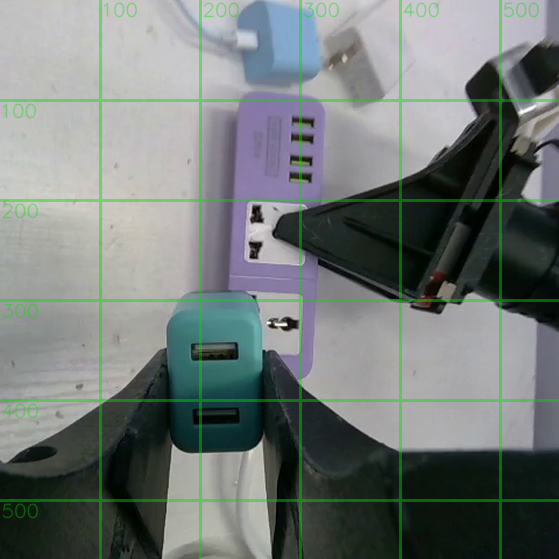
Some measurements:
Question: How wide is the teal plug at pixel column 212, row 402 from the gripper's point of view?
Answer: 2.5 cm

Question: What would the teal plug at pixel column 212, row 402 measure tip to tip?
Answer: 4.5 cm

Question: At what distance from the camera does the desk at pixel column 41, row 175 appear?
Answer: 20.7 cm

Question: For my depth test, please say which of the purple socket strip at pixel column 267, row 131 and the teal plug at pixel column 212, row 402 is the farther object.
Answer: The purple socket strip

